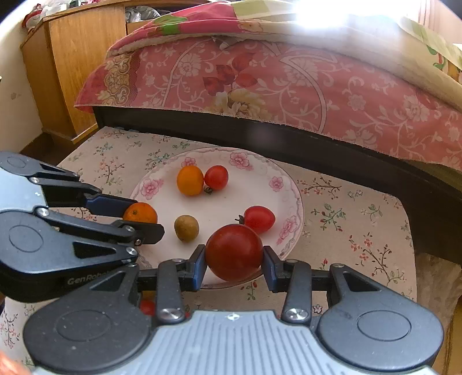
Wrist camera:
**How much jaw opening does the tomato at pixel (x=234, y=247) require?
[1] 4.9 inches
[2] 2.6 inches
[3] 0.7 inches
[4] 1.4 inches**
4

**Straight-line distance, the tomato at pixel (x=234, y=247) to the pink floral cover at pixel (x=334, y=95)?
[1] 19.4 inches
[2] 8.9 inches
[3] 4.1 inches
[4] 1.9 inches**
2

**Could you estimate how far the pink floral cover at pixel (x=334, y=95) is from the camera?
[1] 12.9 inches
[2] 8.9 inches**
2

